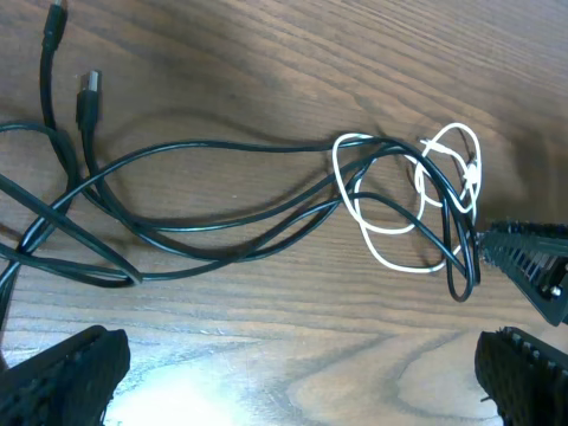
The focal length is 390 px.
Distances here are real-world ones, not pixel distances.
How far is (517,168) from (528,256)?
138 mm

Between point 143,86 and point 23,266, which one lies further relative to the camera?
point 143,86

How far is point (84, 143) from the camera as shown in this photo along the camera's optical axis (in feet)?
0.766

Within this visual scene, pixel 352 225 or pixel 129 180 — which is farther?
pixel 352 225

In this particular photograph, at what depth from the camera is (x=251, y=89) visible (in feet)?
0.915

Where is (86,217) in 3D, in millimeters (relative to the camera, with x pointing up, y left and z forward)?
(-2, 116, 233)

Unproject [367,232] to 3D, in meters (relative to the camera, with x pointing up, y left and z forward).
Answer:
(-0.016, -0.067, 0.305)

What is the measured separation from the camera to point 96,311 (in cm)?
23.1

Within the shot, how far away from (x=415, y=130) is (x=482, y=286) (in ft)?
0.518

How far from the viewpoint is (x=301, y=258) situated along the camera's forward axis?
0.282 metres

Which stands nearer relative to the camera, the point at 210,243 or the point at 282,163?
the point at 210,243

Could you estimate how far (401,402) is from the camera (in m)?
0.304

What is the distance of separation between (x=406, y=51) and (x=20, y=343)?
0.354 metres

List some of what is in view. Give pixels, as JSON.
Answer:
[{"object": "black cords", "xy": [221, 225]}]

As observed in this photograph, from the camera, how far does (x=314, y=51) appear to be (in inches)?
11.84

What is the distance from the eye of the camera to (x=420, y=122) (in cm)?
33.5

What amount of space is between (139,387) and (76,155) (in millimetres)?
144

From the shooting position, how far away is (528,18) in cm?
40.7
